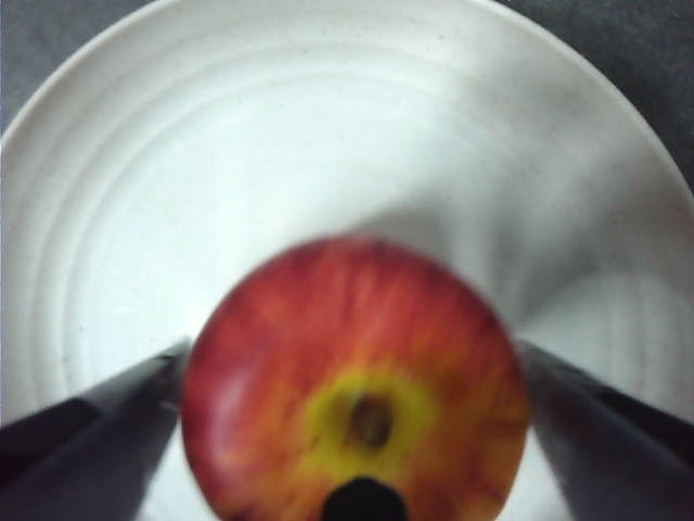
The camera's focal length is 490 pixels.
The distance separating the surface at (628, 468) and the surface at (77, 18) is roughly 7 inches.
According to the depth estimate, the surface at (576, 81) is 4 inches from the camera.
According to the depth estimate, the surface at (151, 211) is 5 inches from the camera.
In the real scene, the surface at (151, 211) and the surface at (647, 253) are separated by 5 inches, point to point.
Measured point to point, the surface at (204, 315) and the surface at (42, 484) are 3 inches apart.
